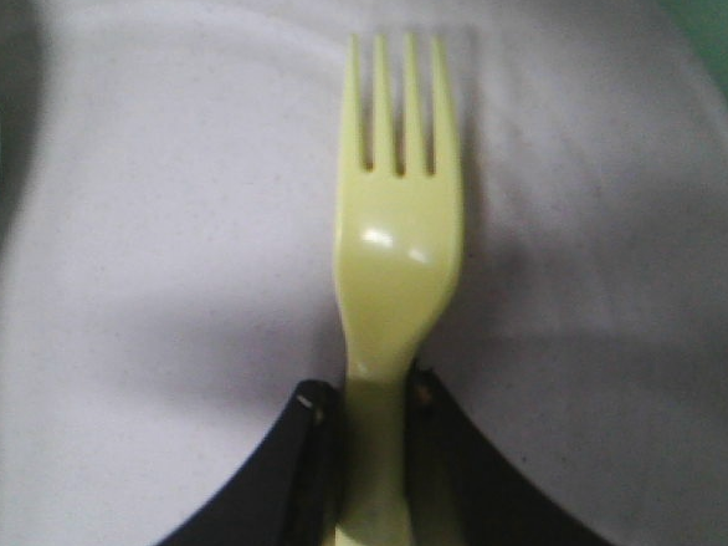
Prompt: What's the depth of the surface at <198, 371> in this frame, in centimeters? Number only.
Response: 13.0

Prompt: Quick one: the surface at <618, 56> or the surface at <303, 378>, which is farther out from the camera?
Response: surface at <303, 378>

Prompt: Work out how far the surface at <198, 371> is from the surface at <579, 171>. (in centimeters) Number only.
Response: 8.6

